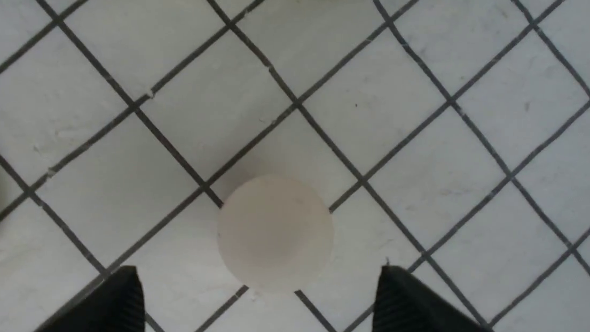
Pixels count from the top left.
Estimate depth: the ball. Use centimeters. Estimated at 15.3 cm.
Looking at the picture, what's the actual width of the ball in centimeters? 3.9 cm, roughly.
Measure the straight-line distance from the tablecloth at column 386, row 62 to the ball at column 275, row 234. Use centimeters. Somewhere around 8.6 cm.
